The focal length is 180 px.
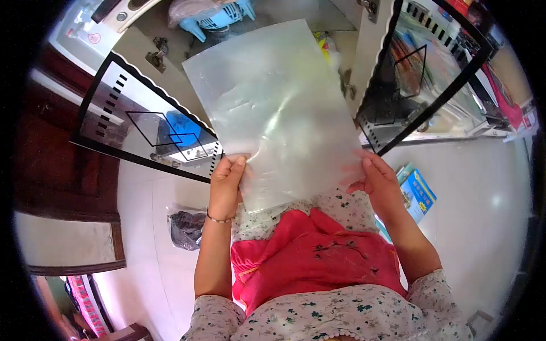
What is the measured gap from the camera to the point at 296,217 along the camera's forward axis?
1.501 ft

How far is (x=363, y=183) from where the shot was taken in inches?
11.48

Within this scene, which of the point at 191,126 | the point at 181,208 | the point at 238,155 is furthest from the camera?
the point at 181,208

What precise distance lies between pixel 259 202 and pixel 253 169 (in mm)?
60

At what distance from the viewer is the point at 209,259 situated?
11.30 inches

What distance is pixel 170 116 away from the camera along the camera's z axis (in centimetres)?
54.3

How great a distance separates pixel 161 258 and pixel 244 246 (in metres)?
0.957

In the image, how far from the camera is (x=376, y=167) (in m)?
0.251

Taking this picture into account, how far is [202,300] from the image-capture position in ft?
0.801

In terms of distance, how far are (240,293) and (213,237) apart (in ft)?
0.760

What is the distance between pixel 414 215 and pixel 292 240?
0.674m

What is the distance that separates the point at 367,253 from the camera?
11.54 inches

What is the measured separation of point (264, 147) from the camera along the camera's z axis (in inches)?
11.76

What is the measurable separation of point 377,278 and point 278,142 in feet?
0.986

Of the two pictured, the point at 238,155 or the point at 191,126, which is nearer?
the point at 238,155

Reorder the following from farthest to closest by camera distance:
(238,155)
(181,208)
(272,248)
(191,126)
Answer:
(181,208)
(191,126)
(272,248)
(238,155)

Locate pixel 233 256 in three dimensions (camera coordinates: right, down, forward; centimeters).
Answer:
(-11.3, 20.8, 39.8)

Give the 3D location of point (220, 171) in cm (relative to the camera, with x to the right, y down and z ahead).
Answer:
(-10.4, -0.6, 30.2)

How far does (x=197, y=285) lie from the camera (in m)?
0.283

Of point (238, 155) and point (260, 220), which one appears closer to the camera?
point (238, 155)

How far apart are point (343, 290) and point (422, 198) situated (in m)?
0.767

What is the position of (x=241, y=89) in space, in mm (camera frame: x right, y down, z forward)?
(-60, -139, 258)
